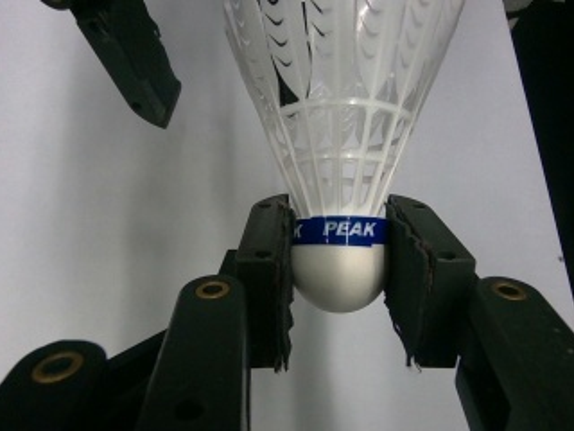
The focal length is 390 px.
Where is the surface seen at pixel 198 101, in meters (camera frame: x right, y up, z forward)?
(-0.049, 0.063, 0.218)

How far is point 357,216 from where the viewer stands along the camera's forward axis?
0.291ft

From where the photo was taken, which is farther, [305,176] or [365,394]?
[365,394]

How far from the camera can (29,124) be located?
0.743ft

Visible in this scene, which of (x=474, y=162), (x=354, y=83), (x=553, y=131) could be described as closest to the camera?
(x=354, y=83)

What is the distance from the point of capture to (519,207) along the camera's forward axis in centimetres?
18.2

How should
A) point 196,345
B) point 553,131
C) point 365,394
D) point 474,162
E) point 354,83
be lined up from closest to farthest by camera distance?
1. point 196,345
2. point 354,83
3. point 365,394
4. point 474,162
5. point 553,131

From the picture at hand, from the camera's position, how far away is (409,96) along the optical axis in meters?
0.082

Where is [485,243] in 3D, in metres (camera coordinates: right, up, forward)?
(0.093, -0.013, 0.179)

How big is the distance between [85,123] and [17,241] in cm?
7.3

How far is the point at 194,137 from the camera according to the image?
0.212 meters

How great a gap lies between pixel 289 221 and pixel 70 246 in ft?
0.511

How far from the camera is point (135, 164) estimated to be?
21.2 centimetres

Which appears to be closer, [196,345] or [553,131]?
[196,345]

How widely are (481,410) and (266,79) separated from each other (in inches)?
3.03

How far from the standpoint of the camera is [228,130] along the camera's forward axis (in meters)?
0.211

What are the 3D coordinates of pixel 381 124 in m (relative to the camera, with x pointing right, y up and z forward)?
(0.020, 0.019, 0.082)

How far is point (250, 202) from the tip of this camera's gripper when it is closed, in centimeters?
9.2

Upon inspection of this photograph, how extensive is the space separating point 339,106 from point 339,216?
24 mm

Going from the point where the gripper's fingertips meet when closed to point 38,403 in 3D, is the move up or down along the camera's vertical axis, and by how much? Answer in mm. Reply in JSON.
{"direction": "down", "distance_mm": 18}

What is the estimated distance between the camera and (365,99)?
80 mm

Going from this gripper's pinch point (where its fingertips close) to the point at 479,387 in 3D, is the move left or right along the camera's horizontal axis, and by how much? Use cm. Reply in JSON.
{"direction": "right", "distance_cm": 2.1}

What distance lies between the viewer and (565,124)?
21.1 centimetres

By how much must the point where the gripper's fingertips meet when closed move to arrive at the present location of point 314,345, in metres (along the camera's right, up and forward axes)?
(-0.001, -0.051, 0.063)

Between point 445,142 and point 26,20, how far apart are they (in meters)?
0.265

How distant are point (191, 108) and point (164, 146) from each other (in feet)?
0.085

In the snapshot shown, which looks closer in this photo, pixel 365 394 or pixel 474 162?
pixel 365 394
